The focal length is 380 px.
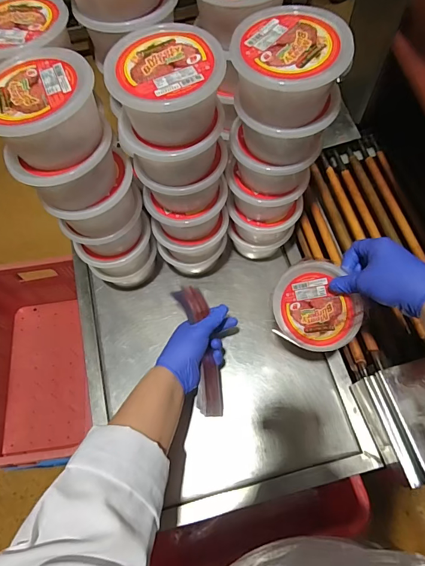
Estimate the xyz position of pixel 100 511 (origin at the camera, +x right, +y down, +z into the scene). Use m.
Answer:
(-0.101, 0.207, 0.342)

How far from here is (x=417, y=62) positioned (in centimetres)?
50.1

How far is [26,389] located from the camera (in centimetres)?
116.7

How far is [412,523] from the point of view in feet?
3.83

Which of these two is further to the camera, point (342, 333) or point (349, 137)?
point (349, 137)

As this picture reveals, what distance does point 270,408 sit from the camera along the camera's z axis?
0.59 metres

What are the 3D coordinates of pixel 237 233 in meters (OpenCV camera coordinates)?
(0.042, -0.083, 0.641)

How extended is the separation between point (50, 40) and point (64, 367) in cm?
99.5

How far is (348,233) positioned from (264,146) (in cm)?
25.0

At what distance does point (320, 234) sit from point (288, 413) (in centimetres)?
29.3

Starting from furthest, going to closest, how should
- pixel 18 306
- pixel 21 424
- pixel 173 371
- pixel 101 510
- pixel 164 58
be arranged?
pixel 18 306
pixel 21 424
pixel 173 371
pixel 164 58
pixel 101 510

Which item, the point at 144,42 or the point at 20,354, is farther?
the point at 20,354

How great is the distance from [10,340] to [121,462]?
3.268ft

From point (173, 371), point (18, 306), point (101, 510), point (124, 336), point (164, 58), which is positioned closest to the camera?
point (101, 510)

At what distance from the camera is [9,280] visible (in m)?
1.19

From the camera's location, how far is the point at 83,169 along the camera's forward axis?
1.331 ft

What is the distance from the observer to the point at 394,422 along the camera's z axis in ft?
1.63

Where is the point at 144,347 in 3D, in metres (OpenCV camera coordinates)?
(-0.116, 0.111, 0.645)

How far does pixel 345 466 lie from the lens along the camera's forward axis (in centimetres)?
55.5

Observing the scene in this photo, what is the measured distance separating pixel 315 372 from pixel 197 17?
1.720 ft

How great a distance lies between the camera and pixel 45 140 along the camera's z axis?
0.35 m

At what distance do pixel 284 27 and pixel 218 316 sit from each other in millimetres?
350
